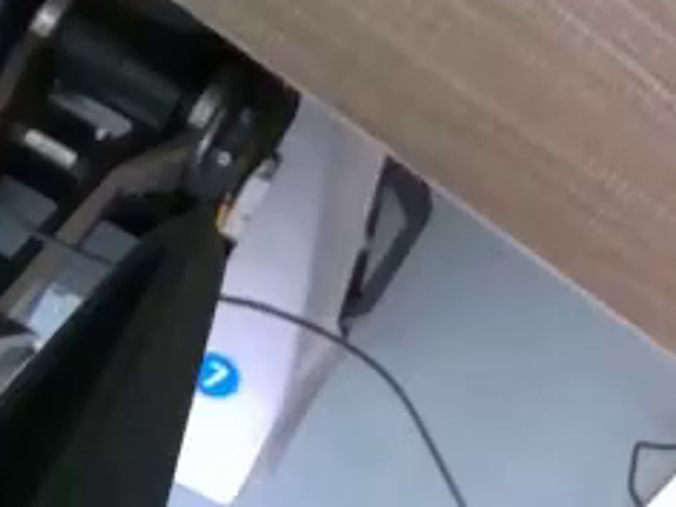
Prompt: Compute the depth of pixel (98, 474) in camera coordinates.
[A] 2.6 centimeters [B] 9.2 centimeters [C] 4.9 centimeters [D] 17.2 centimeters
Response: B

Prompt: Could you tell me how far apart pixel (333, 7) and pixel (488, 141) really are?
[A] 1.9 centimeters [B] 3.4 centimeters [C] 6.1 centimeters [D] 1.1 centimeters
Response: C

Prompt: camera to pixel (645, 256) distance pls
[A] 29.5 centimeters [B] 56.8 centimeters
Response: A

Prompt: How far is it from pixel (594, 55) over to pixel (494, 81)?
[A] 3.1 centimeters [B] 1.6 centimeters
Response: A

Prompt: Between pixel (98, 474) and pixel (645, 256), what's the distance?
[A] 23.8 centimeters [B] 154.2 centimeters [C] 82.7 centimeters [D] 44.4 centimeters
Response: A

